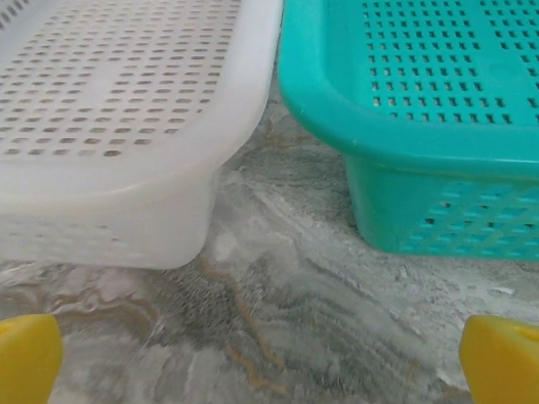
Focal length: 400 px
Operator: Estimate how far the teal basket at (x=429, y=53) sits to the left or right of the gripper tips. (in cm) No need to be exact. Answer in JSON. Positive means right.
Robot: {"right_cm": 12}
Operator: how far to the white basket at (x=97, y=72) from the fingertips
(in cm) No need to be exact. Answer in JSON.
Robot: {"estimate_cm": 26}
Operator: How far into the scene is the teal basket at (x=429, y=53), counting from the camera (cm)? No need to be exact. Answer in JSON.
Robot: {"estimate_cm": 27}
